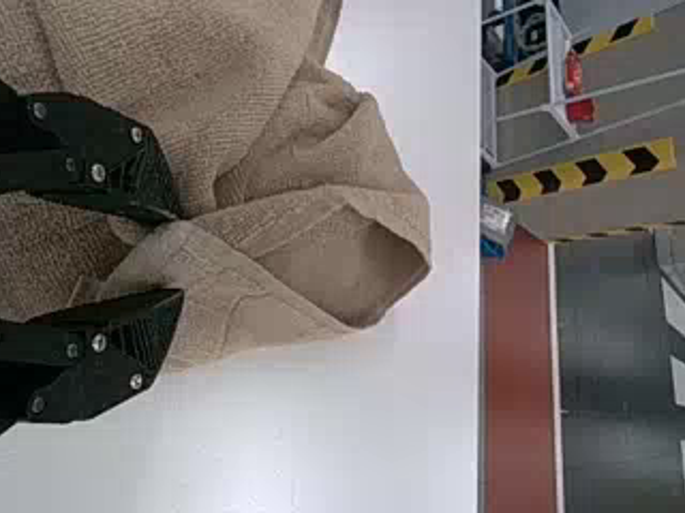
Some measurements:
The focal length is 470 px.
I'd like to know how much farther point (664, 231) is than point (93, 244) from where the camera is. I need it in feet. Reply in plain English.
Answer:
The range offset of point (664, 231) beyond point (93, 244) is 18.5 feet.
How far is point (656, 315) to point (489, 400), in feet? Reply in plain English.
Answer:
The vector from point (656, 315) to point (489, 400) has a length of 13.7 feet.
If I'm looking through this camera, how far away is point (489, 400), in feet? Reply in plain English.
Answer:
Point (489, 400) appears at a camera distance of 6.9 feet.
